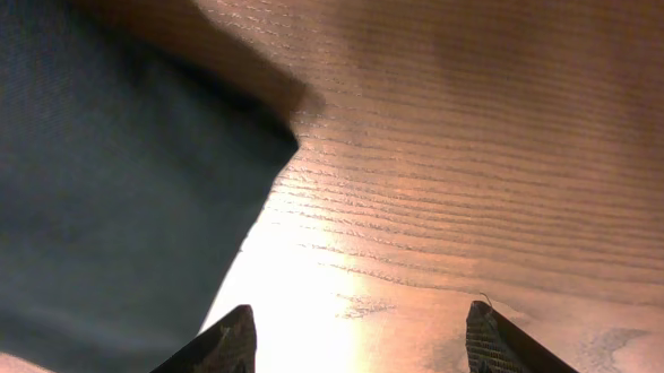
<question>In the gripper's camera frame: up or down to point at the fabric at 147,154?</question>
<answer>up</answer>
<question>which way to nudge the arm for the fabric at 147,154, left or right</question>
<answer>left</answer>
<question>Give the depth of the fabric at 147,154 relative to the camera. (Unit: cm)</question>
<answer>15.4 centimeters</answer>
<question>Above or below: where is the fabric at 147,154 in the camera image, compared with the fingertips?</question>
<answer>above</answer>
